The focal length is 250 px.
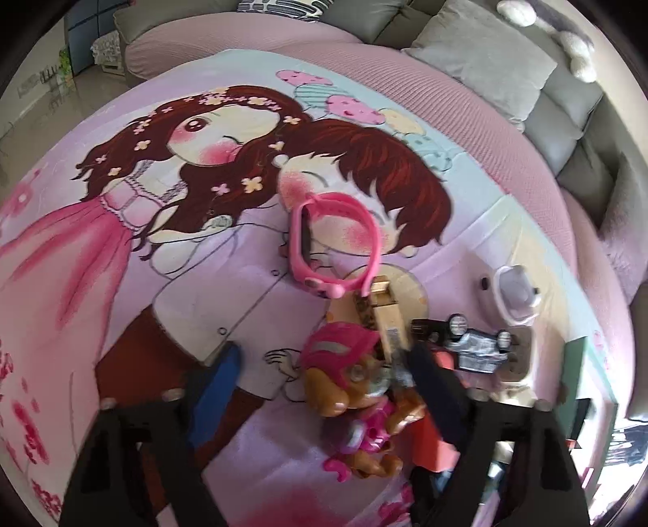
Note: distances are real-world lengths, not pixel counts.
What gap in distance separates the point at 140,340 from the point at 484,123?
56.6 centimetres

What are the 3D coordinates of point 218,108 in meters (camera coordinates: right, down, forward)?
(-0.090, -0.148, 0.165)

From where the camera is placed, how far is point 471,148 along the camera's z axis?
27.3 cm

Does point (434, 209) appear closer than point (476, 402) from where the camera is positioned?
No

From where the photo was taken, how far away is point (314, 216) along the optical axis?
5.78 inches

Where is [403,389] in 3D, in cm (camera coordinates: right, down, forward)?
(3.7, 5.1, 10.4)

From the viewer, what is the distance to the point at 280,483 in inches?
3.57

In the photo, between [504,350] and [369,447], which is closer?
[369,447]

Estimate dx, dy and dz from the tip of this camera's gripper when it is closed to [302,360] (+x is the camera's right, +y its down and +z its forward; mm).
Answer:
(-8, 0, -27)

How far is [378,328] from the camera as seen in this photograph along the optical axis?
0.389 ft

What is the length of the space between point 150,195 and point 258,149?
0.083 metres

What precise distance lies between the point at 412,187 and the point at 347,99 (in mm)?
133

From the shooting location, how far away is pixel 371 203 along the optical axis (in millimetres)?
162

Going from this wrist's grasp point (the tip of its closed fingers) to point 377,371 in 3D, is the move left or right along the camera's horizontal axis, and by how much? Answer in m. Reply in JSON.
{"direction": "right", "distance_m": 0.023}

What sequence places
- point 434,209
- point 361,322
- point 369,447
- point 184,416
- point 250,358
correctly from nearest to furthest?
point 184,416
point 369,447
point 250,358
point 361,322
point 434,209

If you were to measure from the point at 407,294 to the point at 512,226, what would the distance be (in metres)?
0.176

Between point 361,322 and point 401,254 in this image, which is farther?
point 401,254

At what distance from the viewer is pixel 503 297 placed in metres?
0.166

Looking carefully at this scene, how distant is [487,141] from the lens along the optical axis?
0.297 metres

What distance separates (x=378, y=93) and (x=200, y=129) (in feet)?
0.799

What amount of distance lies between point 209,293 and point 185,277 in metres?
0.016

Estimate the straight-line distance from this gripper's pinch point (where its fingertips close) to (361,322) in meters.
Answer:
0.024

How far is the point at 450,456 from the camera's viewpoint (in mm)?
90

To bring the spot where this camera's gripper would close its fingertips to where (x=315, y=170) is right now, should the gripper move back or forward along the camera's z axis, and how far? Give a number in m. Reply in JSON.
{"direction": "forward", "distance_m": 0.030}

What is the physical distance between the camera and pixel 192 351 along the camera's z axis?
0.349 feet

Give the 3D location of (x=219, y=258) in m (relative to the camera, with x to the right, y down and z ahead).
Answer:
(-0.057, -0.012, 0.128)

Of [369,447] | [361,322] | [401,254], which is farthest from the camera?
[401,254]
